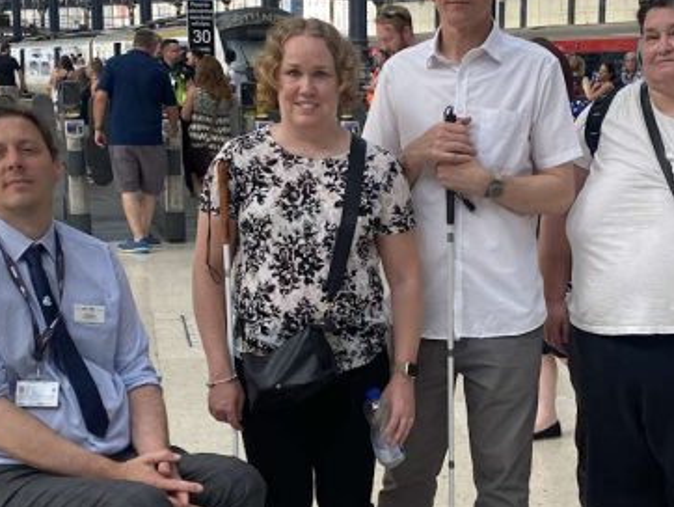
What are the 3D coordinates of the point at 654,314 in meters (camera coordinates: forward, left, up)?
(3.11, -0.76, -0.14)

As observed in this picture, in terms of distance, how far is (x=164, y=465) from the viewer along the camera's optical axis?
8.88 ft

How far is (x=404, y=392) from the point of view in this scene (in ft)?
9.77

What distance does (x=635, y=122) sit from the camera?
3.17m

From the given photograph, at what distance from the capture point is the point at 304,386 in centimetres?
283

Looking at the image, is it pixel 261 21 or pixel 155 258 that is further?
pixel 261 21

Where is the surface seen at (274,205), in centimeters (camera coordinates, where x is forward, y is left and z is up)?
(292, 13, 10)

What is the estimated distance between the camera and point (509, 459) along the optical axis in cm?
318

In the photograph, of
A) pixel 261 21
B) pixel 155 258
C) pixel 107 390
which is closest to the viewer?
pixel 107 390

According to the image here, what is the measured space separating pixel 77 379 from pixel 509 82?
120 cm

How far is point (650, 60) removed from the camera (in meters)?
3.07

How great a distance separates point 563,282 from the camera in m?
3.48

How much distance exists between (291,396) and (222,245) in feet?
1.31

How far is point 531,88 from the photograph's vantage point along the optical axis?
10.2 ft

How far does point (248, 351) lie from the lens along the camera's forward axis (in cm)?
298

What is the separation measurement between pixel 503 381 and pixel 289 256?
0.63 m

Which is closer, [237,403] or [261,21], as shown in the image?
[237,403]

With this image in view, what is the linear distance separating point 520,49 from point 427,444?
3.22ft

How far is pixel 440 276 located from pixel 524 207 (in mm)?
256

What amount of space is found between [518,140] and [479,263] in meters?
0.30

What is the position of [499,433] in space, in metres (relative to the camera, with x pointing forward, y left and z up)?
(3.18, -0.40, -0.44)

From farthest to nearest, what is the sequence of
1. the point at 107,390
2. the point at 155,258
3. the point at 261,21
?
the point at 261,21 > the point at 155,258 > the point at 107,390
